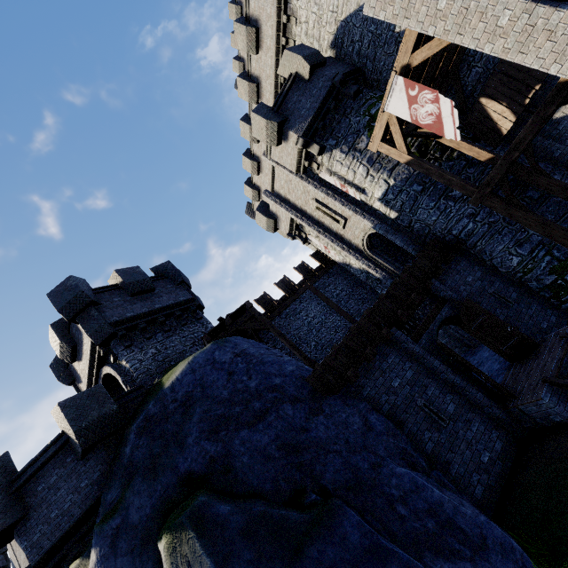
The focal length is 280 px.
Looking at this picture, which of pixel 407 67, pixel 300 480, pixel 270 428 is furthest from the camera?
pixel 407 67

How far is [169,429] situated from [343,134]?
14991 millimetres

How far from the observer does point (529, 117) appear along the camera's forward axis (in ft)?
38.2

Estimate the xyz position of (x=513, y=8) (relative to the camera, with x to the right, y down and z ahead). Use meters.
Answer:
(4.99, -6.00, 6.18)

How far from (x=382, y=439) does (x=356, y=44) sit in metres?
18.0

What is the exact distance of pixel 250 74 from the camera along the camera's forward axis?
20.0 m

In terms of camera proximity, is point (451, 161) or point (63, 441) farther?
point (451, 161)

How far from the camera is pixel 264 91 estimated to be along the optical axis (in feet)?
66.0

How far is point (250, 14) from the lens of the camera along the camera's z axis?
17.4 metres

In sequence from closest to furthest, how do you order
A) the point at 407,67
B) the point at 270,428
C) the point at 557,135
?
1. the point at 270,428
2. the point at 407,67
3. the point at 557,135

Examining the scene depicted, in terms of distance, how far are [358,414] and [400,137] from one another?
9690 millimetres

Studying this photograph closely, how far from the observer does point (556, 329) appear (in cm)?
1079

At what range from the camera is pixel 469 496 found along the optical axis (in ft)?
25.1

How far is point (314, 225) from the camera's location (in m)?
18.5

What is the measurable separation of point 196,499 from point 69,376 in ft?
43.9

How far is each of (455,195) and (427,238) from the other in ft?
7.25

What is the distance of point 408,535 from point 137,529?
6.14 meters

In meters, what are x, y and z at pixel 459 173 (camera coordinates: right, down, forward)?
(7.60, -4.79, 12.31)

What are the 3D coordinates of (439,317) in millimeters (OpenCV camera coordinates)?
(5913, 1263, 10781)

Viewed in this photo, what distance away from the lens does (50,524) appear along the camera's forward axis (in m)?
8.62

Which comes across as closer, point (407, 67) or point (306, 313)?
point (407, 67)

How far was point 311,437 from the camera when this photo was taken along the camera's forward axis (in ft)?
24.6

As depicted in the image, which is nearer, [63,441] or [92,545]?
[92,545]
